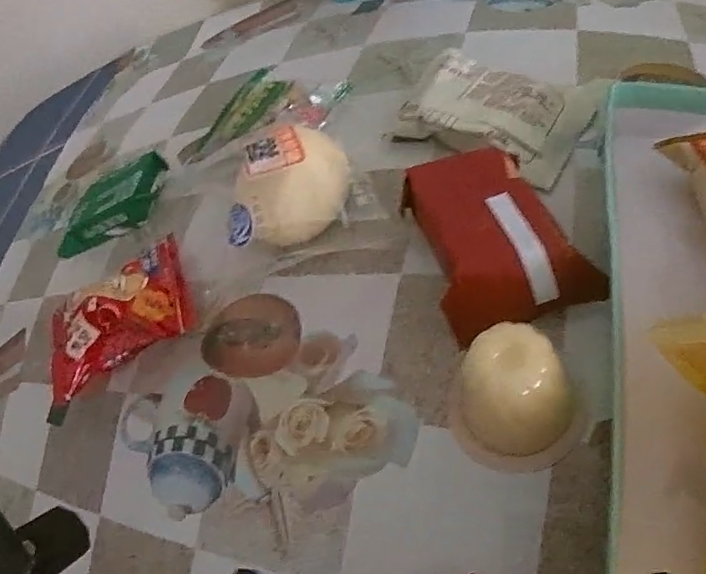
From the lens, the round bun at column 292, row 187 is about 20.9 centimetres away.
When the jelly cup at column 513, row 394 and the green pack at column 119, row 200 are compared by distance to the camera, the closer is the jelly cup.
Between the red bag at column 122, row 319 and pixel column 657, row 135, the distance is 24.9 centimetres.
